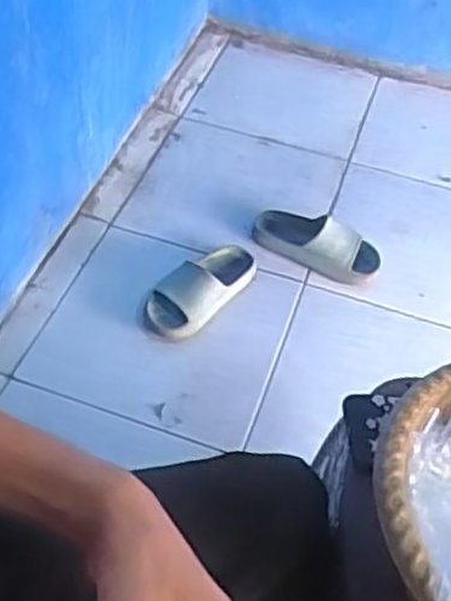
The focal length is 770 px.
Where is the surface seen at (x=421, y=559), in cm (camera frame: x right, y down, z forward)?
(12.7, 16.8, 50.8)

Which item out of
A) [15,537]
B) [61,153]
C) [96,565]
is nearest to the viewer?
[96,565]

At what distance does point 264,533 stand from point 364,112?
1.387 m

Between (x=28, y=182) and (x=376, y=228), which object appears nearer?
(x=28, y=182)

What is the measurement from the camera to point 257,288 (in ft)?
4.861

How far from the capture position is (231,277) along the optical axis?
142.6 cm

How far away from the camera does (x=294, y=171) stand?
1.666m

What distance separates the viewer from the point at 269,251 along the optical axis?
1519 millimetres

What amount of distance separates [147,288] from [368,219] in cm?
49.7

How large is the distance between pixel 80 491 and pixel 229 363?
3.147ft

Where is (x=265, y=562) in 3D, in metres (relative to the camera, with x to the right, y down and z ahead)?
(0.029, 0.192, 0.567)

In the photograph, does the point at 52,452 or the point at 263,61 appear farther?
the point at 263,61

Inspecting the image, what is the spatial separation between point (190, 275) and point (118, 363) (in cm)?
20.4

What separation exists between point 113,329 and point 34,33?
1.701 feet

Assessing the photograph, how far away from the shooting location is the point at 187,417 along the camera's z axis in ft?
4.154

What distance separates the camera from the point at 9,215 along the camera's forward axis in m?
1.256

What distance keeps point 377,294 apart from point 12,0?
0.832m

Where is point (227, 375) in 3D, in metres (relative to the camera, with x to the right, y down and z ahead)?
(0.004, 0.130, 1.334)

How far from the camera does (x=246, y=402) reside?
1298 millimetres

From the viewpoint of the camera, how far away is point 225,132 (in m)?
1.742

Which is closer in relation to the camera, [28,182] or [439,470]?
[439,470]

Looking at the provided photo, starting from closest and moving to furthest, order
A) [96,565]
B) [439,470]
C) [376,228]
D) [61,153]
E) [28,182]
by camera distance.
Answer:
[96,565] < [439,470] < [28,182] < [61,153] < [376,228]

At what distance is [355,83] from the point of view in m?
1.879
